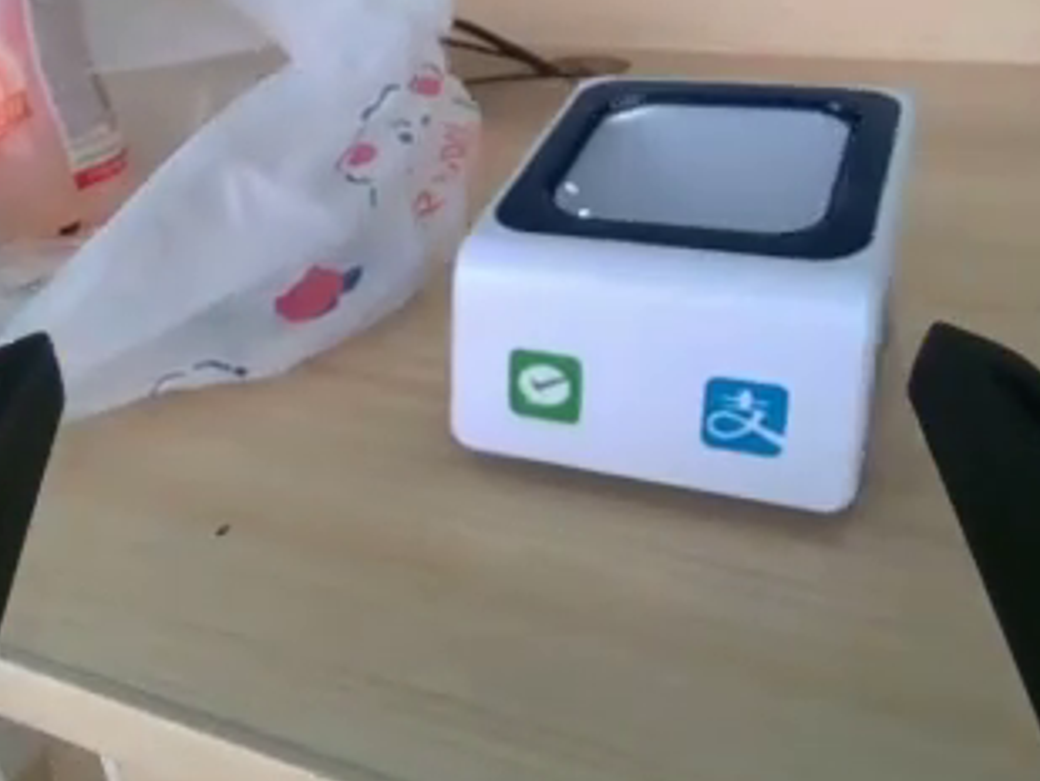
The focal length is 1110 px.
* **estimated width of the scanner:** 9.7 centimeters
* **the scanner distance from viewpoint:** 24.9 centimeters
